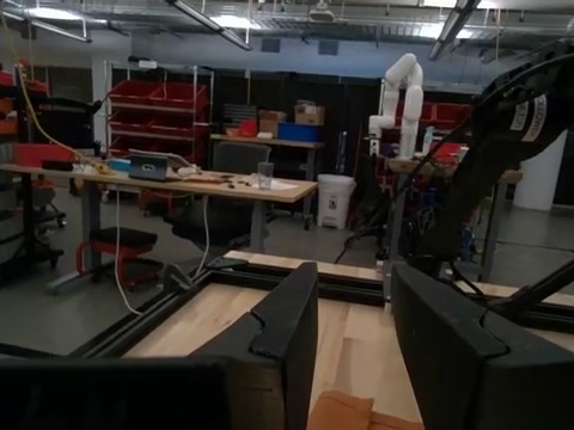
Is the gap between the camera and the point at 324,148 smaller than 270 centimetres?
No

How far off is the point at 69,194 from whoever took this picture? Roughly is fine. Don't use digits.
Four hundred forty-five centimetres

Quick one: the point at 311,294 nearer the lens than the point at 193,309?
Yes

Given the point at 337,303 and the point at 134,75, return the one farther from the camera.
The point at 134,75

